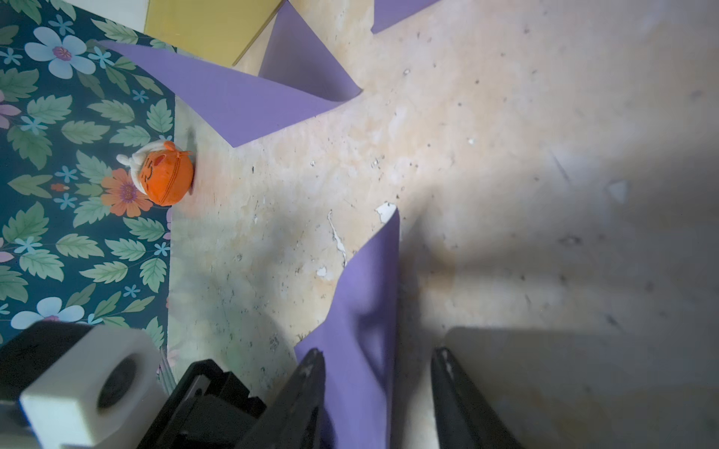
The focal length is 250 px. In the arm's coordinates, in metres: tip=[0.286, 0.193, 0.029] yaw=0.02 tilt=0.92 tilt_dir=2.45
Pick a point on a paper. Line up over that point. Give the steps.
Paper: at (353, 337)
Going straight down, the gripper lands at: (399, 349)
Gap right in the image ≈ -0.021 m
Gap up in the image ≈ 0.001 m
Image right, in the arm's axes = (cos(yaw), sin(yaw)) = (cos(0.02), sin(0.02)) = (1.000, 0.020)
Image up, in the arm's axes = (-sin(yaw), cos(yaw)) = (-0.020, 1.000)
Move = gap right * image right + gap up * image up = -0.021 * (1.000, 0.020) + 0.001 * (-0.020, 1.000) = (-0.021, 0.001) m
New position = tip + move = (0.286, 0.193) + (-0.021, 0.001) = (0.265, 0.194) m
Length of the move = sqrt((-0.021)^2 + 0.001^2) = 0.021 m
Lined up before moving (within 0.02 m)? 0.021 >= 0.02, so no
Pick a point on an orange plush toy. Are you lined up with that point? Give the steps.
Orange plush toy: at (161, 165)
Going straight down, the gripper lands at: (399, 349)
Gap right in the image ≈ -0.416 m
Gap up in the image ≈ 0.147 m
Image right, in the arm's axes = (cos(yaw), sin(yaw)) = (cos(0.02), sin(0.02)) = (1.000, 0.020)
Image up, in the arm's axes = (-sin(yaw), cos(yaw)) = (-0.020, 1.000)
Move = gap right * image right + gap up * image up = -0.416 * (1.000, 0.020) + 0.147 * (-0.020, 1.000) = (-0.419, 0.139) m
New position = tip + move = (0.286, 0.193) + (-0.419, 0.139) = (-0.133, 0.332) m
Length of the move = sqrt((-0.419)^2 + 0.139^2) = 0.441 m
Lined up (within 0.02 m)? 0.441 >= 0.02, so no
